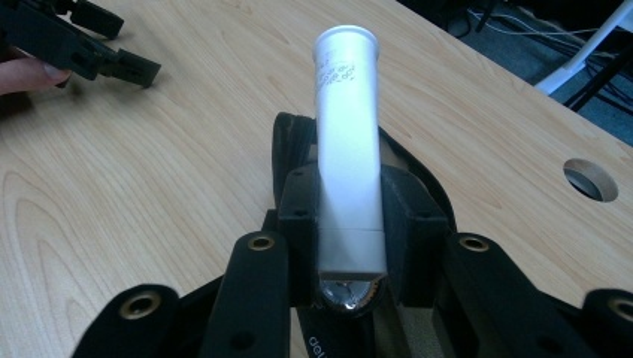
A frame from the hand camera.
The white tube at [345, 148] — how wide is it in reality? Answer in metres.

0.019 m

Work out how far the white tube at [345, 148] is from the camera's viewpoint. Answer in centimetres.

10.1 cm

